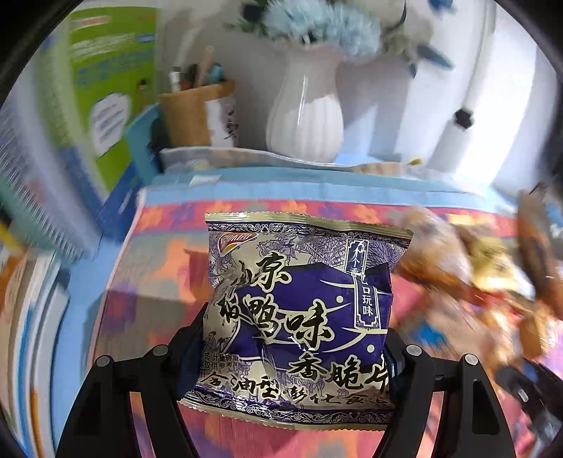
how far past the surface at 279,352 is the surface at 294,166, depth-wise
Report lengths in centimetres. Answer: 15.9 centimetres.
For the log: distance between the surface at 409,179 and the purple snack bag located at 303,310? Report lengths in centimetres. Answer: 26.5 centimetres.
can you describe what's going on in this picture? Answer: a gripper with black fingers is around a shiny dark purple and silver packet with chinese writing on it, above a colorful mat on a blue surface. more wrapped packets are piled on the right, and books stand on the left. at the back there's a white vase with pale blue flowers and a brown holder with pens or tools in it.
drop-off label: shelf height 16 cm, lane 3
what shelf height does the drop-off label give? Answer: 16 cm
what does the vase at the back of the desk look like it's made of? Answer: white ceramic, or something similar
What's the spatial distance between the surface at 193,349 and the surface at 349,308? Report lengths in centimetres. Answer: 6.5 centimetres.
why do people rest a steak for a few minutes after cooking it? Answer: so it keeps more of its juices
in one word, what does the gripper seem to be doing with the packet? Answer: grasping
